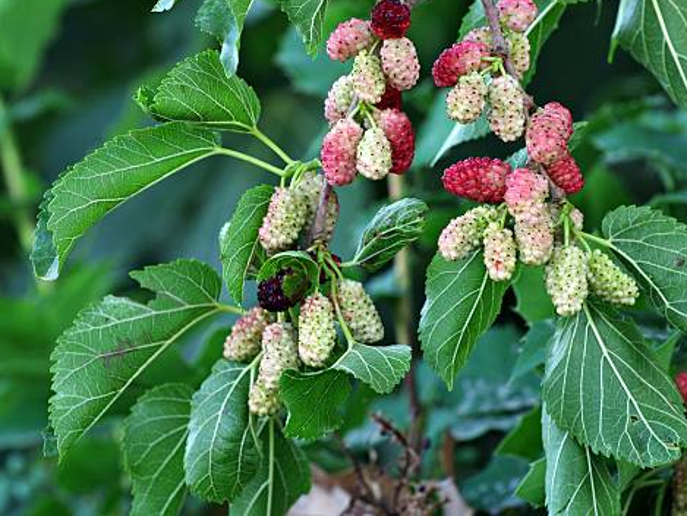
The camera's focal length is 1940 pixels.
1. Please compute the straight-line distance between the dark green leaf at column 457, row 311 and the leaf stem at column 251, row 160.
(1) 0.02 metres
(2) 0.10 metres
(3) 0.05 metres
(4) 0.21 metres
2
